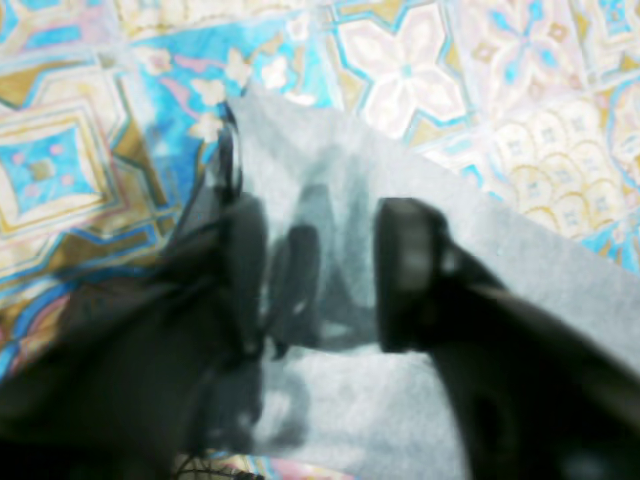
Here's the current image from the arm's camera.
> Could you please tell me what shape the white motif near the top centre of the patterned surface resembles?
A four-petalled flower
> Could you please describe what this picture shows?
Two dark, blurry gripper fingers are positioned over a piece of grey fabric lying on a colourful, tile-patterned surface.
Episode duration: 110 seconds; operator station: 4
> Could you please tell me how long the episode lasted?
110 seconds
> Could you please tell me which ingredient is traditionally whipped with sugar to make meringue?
Egg whites
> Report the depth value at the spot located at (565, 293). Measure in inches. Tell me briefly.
It's about 8.2 inches away.
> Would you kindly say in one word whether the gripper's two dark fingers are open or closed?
Open
